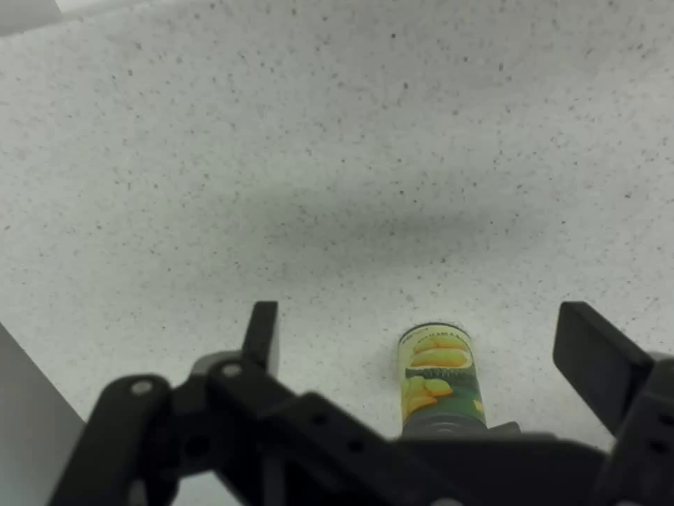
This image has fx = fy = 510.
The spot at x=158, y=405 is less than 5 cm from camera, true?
Nope.

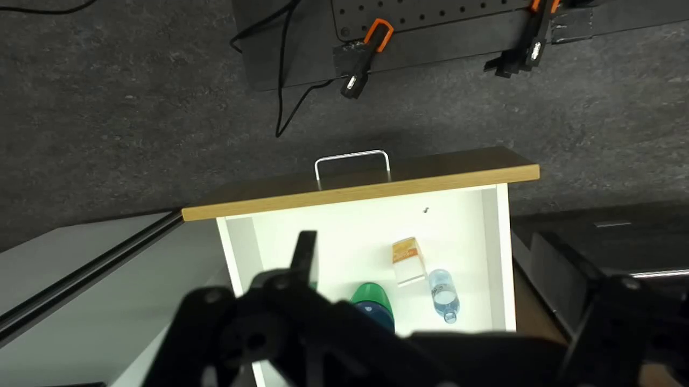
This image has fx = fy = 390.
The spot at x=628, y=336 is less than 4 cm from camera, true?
Nope.

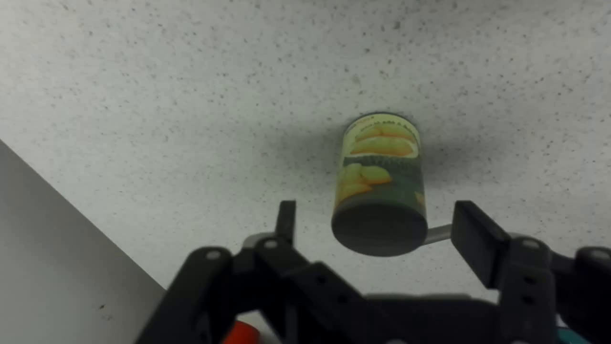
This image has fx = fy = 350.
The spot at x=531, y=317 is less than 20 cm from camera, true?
Yep.

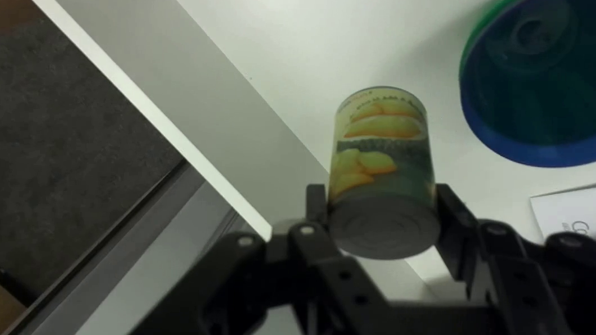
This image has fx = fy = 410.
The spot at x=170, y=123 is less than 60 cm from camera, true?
Yep.

